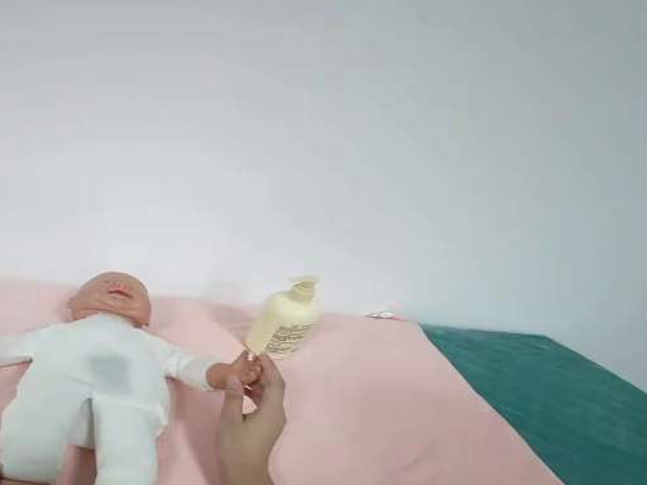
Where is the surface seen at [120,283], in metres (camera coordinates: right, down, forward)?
(-0.245, 0.061, 0.479)

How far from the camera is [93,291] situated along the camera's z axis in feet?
1.505

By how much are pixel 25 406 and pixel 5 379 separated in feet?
0.550

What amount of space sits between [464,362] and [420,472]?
0.369 meters

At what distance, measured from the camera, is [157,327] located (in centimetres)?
57.0

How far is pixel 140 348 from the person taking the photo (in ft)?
1.380

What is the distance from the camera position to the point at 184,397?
43.4 centimetres

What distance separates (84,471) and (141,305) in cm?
26.2

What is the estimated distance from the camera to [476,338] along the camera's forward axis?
92.5cm

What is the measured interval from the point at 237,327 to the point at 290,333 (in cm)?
10.9

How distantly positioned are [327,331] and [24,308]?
49.4 centimetres

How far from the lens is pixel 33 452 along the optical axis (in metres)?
0.213

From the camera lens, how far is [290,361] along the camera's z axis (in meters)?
0.592

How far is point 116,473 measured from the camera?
0.881 feet

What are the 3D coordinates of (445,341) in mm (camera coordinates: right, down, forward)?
(212, 243, 864)

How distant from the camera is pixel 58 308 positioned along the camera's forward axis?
519 millimetres

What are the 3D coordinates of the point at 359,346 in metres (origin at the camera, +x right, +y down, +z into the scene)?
(0.061, 0.216, 0.694)
